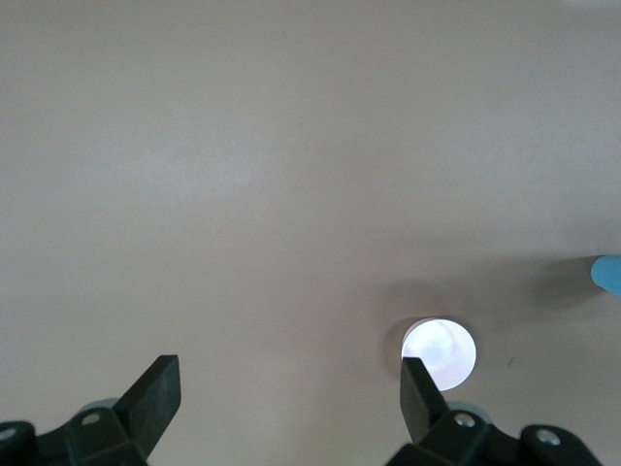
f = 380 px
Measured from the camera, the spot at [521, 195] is 604 millimetres away.
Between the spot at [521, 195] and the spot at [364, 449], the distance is 508 millimetres.
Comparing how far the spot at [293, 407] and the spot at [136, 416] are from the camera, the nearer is the spot at [136, 416].
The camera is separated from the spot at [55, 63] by 594 millimetres.
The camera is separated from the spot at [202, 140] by 603 millimetres.
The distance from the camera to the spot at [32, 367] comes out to 651 millimetres.
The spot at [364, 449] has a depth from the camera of 656 millimetres.
